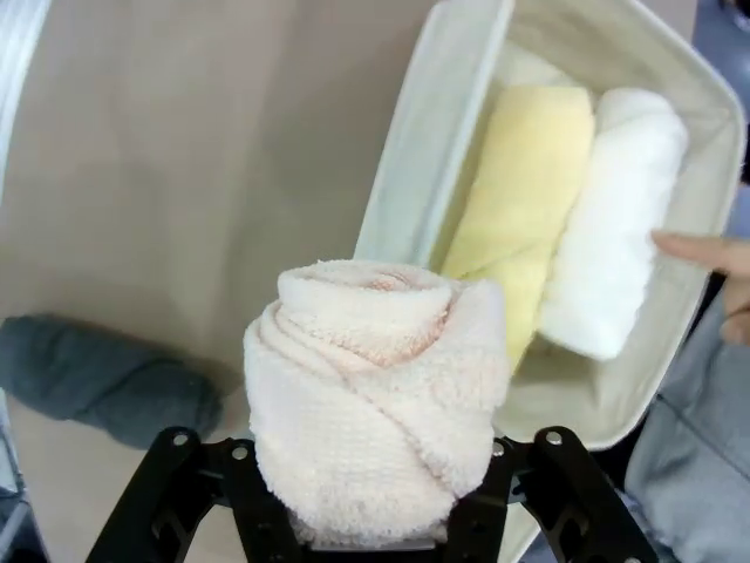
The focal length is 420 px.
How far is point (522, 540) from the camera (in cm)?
33.5
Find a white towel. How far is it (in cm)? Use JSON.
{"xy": [376, 363], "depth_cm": 8.9}
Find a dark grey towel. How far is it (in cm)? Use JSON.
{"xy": [84, 374], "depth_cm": 26.6}
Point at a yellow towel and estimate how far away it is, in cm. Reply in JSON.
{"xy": [530, 178], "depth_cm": 26.5}
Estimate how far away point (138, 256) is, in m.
0.30
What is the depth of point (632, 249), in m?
0.26
